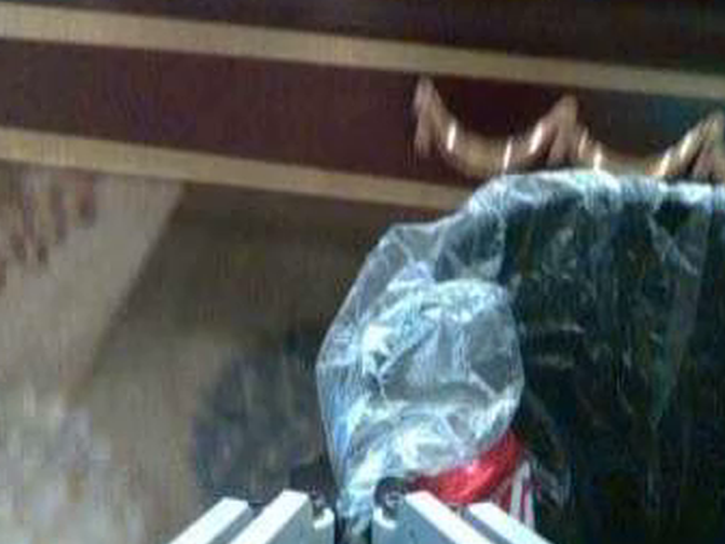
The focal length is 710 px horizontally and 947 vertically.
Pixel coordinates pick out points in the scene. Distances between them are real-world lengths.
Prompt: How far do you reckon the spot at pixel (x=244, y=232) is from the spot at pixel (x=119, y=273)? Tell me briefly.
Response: Looks like 20.9 cm.

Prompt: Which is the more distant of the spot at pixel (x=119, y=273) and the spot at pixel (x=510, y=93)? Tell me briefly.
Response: The spot at pixel (x=119, y=273), it's more distant.

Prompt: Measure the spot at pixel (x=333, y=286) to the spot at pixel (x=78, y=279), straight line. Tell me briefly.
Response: About 39.6 cm.

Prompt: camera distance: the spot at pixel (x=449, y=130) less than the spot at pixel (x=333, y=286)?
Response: yes

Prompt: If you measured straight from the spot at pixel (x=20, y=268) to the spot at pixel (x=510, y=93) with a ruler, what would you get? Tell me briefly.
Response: Approximately 83.2 cm.

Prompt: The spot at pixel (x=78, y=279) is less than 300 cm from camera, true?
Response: yes

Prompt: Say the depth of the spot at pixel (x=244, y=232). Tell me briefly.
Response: About 115.6 cm from the camera.

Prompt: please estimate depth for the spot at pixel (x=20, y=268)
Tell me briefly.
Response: That's 107.1 cm.

